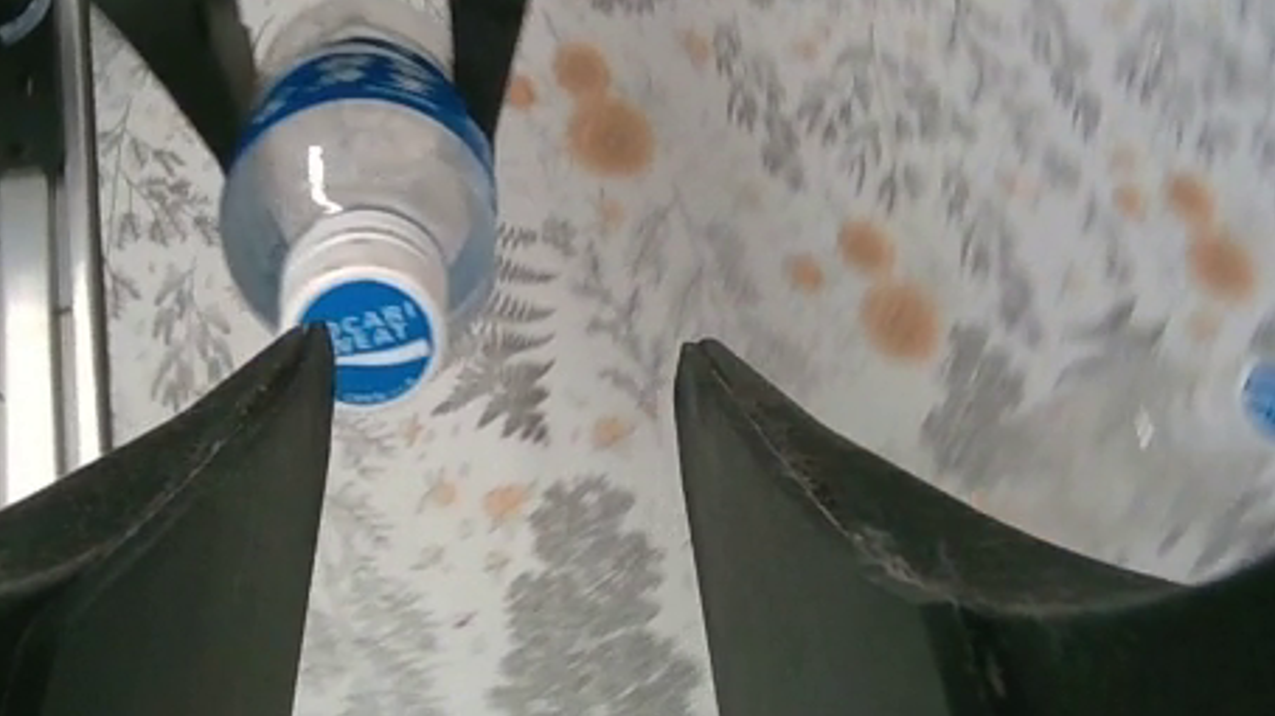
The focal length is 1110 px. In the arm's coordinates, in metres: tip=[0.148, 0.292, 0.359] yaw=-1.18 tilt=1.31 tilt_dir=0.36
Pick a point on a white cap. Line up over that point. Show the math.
White cap: at (363, 276)
Where the gripper would land: (409, 617)
Error right in the image ≈ -0.020 m
Error up in the image ≈ 0.025 m
Image right, in the arm's axes = (cos(yaw), sin(yaw)) = (cos(-1.18), sin(-1.18)) = (0.381, -0.925)
Image up, in the arm's axes = (-sin(yaw), cos(yaw)) = (0.925, 0.381)
Move = error right × image right + error up × image up = -0.020 × (0.381, -0.925) + 0.025 × (0.925, 0.381) = (0.016, 0.028) m
Goal = tip + move = (0.148, 0.292) + (0.016, 0.028) = (0.164, 0.320) m
Distance to move = √(0.016² + 0.028²) = 0.032 m
Lined up before the move (within 0.02 m)? 0.032 ≥ 0.02, so no
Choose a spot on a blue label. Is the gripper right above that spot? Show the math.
Blue label: at (383, 341)
Where the gripper would land: (409, 617)
Error right in the image ≈ -0.016 m
Error up in the image ≈ 0.016 m
Image right, in the arm's axes = (cos(yaw), sin(yaw)) = (cos(-1.18), sin(-1.18)) = (0.381, -0.925)
Image up, in the arm's axes = (-sin(yaw), cos(yaw)) = (0.925, 0.381)
Move = error right × image right + error up × image up = -0.016 × (0.381, -0.925) + 0.016 × (0.925, 0.381) = (0.009, 0.021) m
Goal = tip + move = (0.148, 0.292) + (0.009, 0.021) = (0.157, 0.313) m
Distance to move = √(0.009² + 0.021²) = 0.023 m
Lined up (within 0.02 m)? 0.023 ≥ 0.02, so no
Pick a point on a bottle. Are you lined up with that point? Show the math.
Bottle: at (358, 214)
Where the gripper would land: (409, 617)
Error right in the image ≈ -0.022 m
Error up in the image ≈ 0.043 m
Image right, in the arm's axes = (cos(yaw), sin(yaw)) = (cos(-1.18), sin(-1.18)) = (0.381, -0.925)
Image up, in the arm's axes = (-sin(yaw), cos(yaw)) = (0.925, 0.381)
Move = error right × image right + error up × image up = -0.022 × (0.381, -0.925) + 0.043 × (0.925, 0.381) = (0.031, 0.037) m
Goal = tip + move = (0.148, 0.292) + (0.031, 0.037) = (0.179, 0.329) m
Distance to move = √(0.031² + 0.037²) = 0.048 m
Lined up (within 0.02 m)? 0.048 ≥ 0.02, so no
